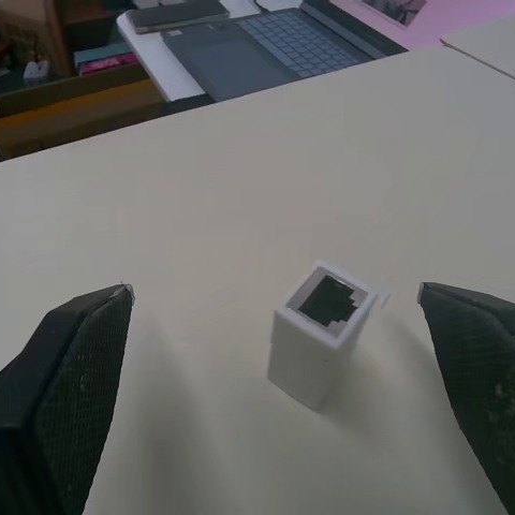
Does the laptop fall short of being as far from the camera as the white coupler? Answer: No.
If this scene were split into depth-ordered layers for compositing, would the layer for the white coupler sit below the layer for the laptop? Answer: No.
